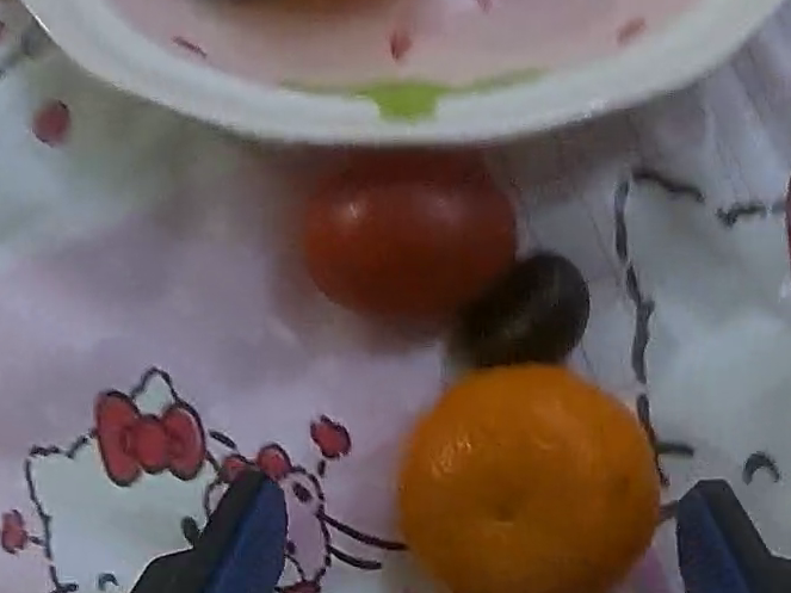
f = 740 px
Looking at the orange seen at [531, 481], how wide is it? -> Somewhere near 4.2 centimetres.
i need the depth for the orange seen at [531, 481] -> The camera is 11.4 centimetres from the orange seen at [531, 481].
